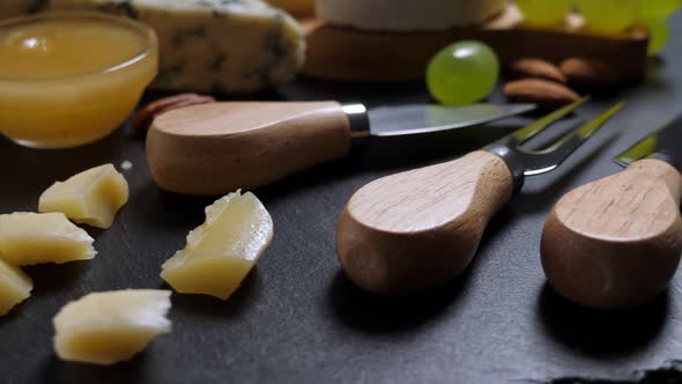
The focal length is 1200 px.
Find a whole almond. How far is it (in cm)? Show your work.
Position in the image: (540, 93)
Edges: (504, 88), (579, 97)
Size in the image = √((579 - 504)² + (97 - 88)²) = 76 px
Real size ≈ 2.5 cm
Distance = focal length × real size / size in the image = 1200 × 2.5 / 76 = 39.5 cm
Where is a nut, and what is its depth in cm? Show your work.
Position in the image: (165, 106)
Edges: (131, 123), (210, 96)
Size in the image = √((210 - 131)² + (123 - 96)²) = 83 px
Real size ≈ 2.7 cm
Distance = focal length × real size / size in the image = 1200 × 2.7 / 83 = 39.0 cm
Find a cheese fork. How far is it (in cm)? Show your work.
Position in the image: (443, 209)
Edges: (346, 270), (623, 103)
Size in the image = √((623 - 346)² + (270 - 103)²) = 323 px
Real size ≈ 8.0 cm
Distance = focal length × real size / size in the image = 1200 × 8.0 / 323 = 29.7 cm
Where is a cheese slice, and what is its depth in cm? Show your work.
Position in the image: (111, 325)
Edges: (54, 341), (170, 307)
Size in the image = √((170 - 54)² + (341 - 307)²) = 121 px
Real size ≈ 2.8 cm
Distance = focal length × real size / size in the image = 1200 × 2.8 / 121 = 27.8 cm
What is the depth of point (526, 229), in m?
0.33
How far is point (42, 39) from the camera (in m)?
0.39
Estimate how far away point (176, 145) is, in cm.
33.4
